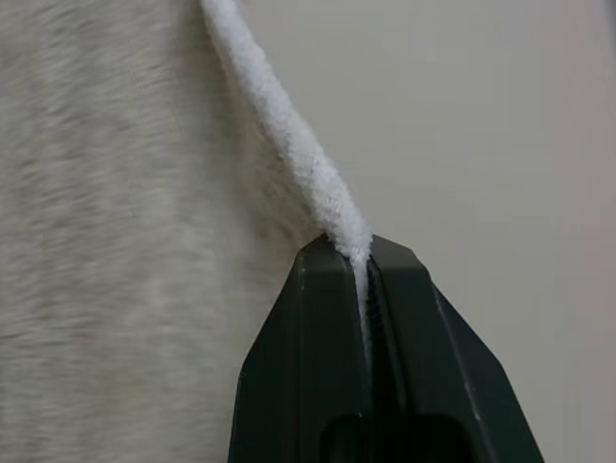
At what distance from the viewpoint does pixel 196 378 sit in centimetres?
9.5

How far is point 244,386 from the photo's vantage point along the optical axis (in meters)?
0.065

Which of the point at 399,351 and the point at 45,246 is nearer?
the point at 399,351

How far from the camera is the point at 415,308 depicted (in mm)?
71

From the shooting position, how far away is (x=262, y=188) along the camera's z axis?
10.0cm

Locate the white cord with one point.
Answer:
(273, 117)

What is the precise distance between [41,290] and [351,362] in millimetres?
61

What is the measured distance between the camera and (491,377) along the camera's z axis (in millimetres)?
67

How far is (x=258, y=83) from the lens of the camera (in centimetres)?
9.4

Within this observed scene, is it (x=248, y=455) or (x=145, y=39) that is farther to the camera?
(x=145, y=39)

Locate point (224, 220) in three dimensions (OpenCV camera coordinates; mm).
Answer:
(-16, -2, 102)

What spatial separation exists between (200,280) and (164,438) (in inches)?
1.11

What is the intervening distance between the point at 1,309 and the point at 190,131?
0.154 ft

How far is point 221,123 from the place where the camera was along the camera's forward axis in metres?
0.103

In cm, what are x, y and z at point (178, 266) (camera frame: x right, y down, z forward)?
(-2.4, 0.7, 9.8)

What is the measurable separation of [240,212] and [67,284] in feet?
0.113

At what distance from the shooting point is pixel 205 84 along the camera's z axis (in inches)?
4.08
